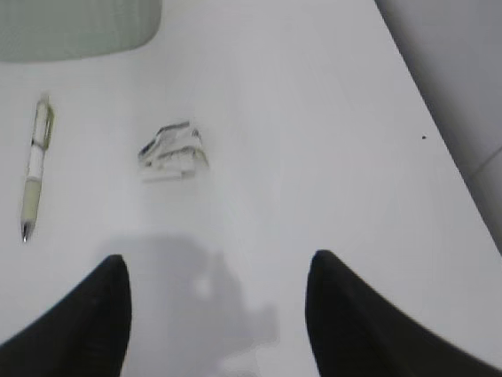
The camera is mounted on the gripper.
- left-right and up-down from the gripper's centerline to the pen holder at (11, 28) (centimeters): left 18, then up 5
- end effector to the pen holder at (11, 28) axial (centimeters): 32
